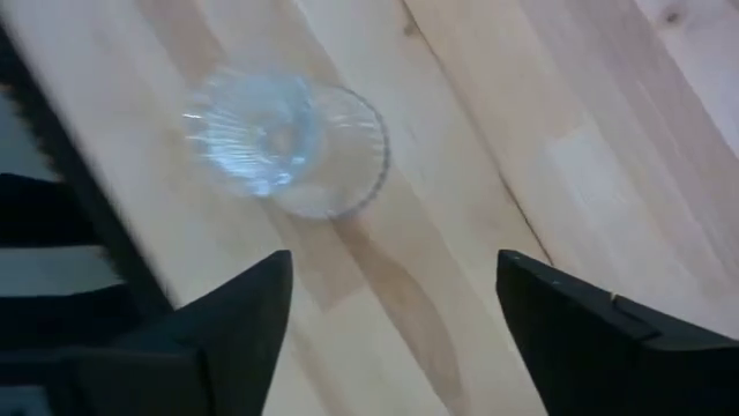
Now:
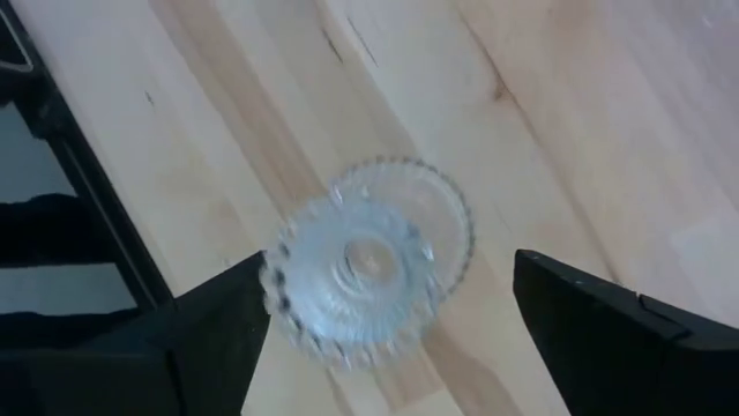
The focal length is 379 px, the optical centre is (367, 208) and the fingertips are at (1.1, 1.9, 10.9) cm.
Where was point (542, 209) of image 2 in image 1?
[444, 125]
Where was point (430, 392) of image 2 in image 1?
[354, 288]
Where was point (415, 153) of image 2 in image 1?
[338, 79]
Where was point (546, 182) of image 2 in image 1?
[448, 102]
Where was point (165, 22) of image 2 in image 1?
out of view
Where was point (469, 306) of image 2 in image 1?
[389, 216]
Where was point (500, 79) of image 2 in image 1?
[410, 15]
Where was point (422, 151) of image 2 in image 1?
[344, 78]
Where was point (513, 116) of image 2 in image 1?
[421, 48]
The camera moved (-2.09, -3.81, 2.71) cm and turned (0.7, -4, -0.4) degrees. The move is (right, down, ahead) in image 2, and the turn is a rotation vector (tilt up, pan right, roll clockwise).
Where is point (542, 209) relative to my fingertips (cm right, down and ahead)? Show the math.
In image 1: (444, 125)
Lens distortion: small
With the camera's turn undone = (444, 125) rotated by (-0.7, 4, 0.4) degrees = (472, 129)
Disparity in y = 129 - 209 = -80 px
Pixels from centre = 129 - 208 = -79 px
Depth = (focal length * move down - pixels from centre * move ahead) / disparity = (379 * (-3.81) - (-79) * 2.71) / (-80) = (-1443.99 - (-214.09)) / (-80) = -1229.9 / (-80) = 15.4 cm
Right of the camera = (x - centre x) * depth / focal length = (542 - 367) * 15.4 / 379 = 7.1 cm
Down from the camera = (y - centre y) * depth / focal length = (209 - 208) * 15.4 / 379 = 0.0 cm
From the fingertips = (right, down, depth) - fingertips = (7.1, 0.0, 15.4) - (1.1, 1.9, 10.9) = (6.0, -1.9, 4.5) cm
If I closed now, would that point be between the fingertips? no
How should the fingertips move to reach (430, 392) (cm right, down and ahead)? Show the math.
In image 1: (354, 288)
Lens distortion: small
With the camera's turn undone = (354, 288) rotated by (-0.7, 4, 0.4) degrees = (380, 293)
Disparity in y = 293 - 392 = -99 px
Pixels from centre = 293 - 208 = 85 px
Depth = (focal length * move down - pixels from centre * move ahead) / disparity = (379 * (-3.81) - 85 * 2.71) / (-99) = (-1443.99 - 230.35) / (-99) = -1674.34 / (-99) = 16.9 cm
Right of the camera = (x - centre x) * depth / focal length = (430 - 367) * 16.9 / 379 = 2.8 cm
Down from the camera = (y - centre y) * depth / focal length = (392 - 208) * 16.9 / 379 = 8.2 cm
From the fingertips = (right, down, depth) - fingertips = (2.8, 8.2, 16.9) - (1.1, 1.9, 10.9) = (1.7, 6.3, 6.0) cm
If I closed now, would that point be between the fingertips? no
